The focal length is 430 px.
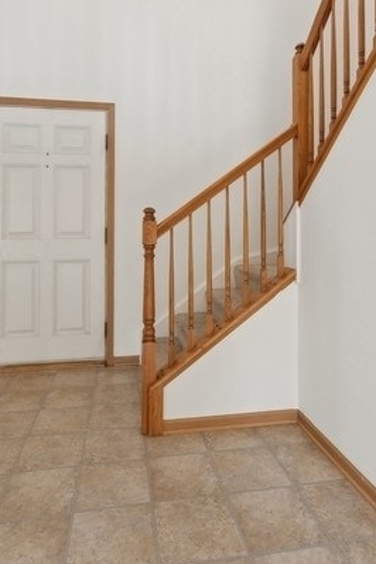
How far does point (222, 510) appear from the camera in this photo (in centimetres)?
188

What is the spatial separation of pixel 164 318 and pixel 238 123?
1.78 meters

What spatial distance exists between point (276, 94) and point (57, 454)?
3207 millimetres

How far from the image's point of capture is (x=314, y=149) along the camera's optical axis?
245 centimetres

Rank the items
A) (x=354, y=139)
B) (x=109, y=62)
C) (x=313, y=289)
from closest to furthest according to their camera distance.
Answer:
1. (x=354, y=139)
2. (x=313, y=289)
3. (x=109, y=62)

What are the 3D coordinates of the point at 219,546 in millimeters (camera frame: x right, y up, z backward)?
(115, -960, -1685)

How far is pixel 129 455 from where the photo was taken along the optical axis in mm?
2288

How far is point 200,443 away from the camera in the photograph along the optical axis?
2.41m

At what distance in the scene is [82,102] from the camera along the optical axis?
10.8ft

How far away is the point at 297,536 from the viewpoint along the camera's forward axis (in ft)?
5.71

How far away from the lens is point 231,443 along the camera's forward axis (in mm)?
2410

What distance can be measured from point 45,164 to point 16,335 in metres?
1.39

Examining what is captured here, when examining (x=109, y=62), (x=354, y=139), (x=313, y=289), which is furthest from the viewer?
(x=109, y=62)

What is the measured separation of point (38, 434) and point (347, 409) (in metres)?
1.66

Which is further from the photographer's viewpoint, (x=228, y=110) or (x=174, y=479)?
(x=228, y=110)

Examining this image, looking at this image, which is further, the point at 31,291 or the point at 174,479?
the point at 31,291

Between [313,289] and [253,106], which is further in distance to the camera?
[253,106]

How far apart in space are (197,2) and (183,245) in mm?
2062

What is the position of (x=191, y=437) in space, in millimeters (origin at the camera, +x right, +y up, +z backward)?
(18, -846, -2462)

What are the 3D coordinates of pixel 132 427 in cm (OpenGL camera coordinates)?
(-33, -83, -258)

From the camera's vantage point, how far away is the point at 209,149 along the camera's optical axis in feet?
11.6

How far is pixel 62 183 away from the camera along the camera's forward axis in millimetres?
3374

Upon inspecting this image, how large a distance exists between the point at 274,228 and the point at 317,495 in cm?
224
